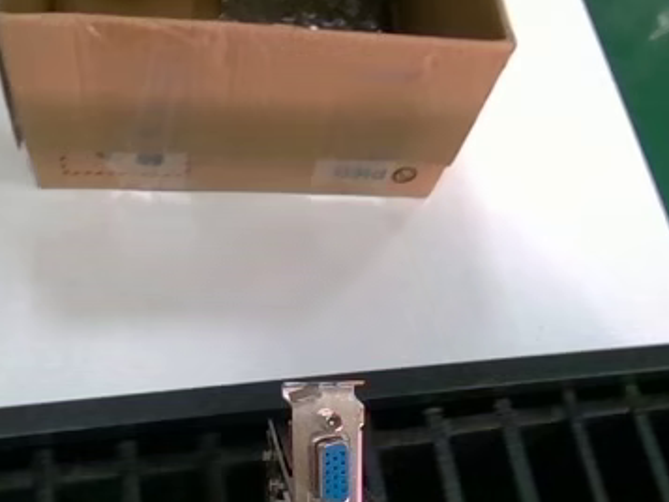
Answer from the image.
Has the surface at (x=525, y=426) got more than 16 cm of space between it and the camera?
yes
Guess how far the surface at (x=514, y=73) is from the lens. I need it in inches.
The camera is 26.8 in from the surface at (x=514, y=73).
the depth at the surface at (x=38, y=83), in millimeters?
Close to 438 mm.
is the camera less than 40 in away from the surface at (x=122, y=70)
yes
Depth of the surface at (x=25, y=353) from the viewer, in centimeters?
Estimated at 45.8 cm.
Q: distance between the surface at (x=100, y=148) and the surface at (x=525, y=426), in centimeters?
Somewhere around 32.3 cm.
